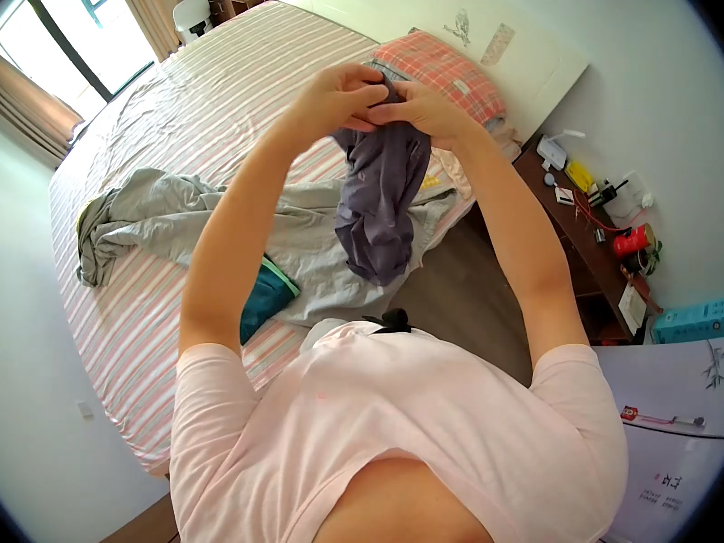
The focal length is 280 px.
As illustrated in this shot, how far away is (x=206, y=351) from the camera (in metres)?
0.220

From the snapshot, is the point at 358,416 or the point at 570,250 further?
the point at 570,250

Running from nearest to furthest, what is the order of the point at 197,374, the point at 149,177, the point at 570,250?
the point at 197,374, the point at 149,177, the point at 570,250

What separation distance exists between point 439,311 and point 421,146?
1173mm

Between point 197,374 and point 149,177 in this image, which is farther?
point 149,177

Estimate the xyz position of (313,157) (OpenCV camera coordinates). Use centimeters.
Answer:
(-17.6, -41.6, 95.0)

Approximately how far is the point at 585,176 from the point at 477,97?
616 mm

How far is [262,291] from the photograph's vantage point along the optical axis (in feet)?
2.555

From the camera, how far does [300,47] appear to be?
42.29 inches

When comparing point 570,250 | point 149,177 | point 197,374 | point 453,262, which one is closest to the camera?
point 197,374

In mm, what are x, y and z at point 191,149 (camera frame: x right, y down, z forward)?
(-734, -521, 951)

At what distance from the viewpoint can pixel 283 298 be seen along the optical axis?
817mm

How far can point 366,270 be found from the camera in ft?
2.754

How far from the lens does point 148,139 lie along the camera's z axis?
97.2 centimetres

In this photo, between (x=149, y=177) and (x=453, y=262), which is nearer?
(x=149, y=177)

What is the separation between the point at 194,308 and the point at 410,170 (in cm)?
31.0

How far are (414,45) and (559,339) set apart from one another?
1124 millimetres

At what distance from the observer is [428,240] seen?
921 millimetres

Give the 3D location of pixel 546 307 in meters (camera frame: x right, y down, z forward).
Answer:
(0.205, 0.041, 0.258)

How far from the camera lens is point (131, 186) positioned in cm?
77.9

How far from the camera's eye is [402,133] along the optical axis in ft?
0.946

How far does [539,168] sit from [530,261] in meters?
0.931

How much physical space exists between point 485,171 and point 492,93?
2.866 ft
